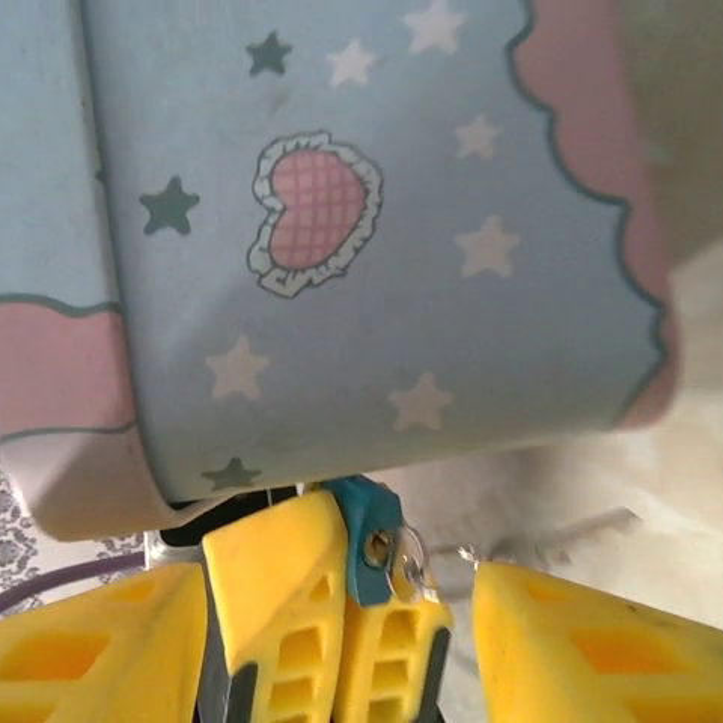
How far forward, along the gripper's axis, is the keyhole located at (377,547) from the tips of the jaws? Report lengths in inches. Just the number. 1.1
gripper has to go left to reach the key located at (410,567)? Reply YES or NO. NO.
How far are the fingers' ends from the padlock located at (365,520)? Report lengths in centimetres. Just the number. 3.1
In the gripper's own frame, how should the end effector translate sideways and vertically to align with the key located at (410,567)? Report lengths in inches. 0.6 right, then 0.9 down
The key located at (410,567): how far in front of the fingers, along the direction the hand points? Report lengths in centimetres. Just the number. 2.9
